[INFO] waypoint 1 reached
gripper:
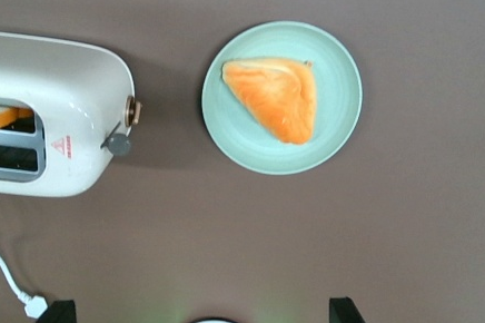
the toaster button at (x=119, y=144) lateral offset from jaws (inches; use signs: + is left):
4.2
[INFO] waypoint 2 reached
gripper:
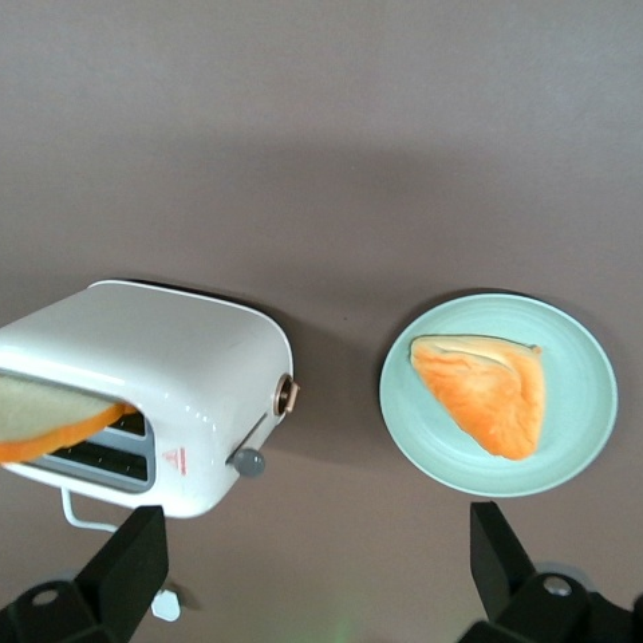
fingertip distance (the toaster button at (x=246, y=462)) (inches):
9.5
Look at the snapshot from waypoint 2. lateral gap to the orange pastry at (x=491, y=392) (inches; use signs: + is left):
-4.7
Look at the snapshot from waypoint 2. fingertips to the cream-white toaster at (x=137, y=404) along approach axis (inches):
8.0
